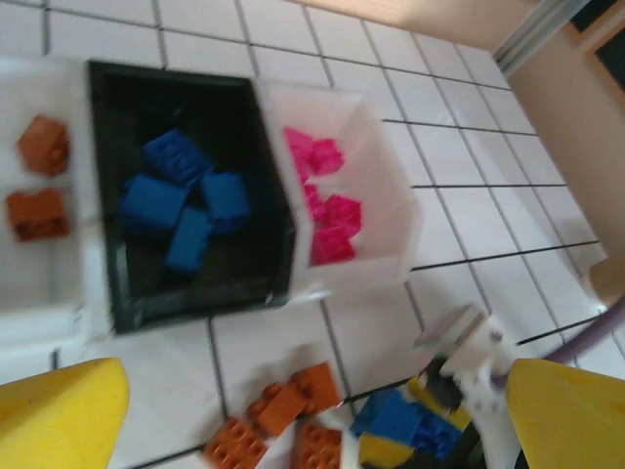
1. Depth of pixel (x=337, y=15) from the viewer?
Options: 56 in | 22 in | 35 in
22 in
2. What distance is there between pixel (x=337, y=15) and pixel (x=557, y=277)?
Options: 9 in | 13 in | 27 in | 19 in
19 in
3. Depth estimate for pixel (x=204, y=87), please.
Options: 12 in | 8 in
12 in
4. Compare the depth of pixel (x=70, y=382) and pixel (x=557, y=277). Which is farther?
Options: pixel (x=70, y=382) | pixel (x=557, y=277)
pixel (x=557, y=277)
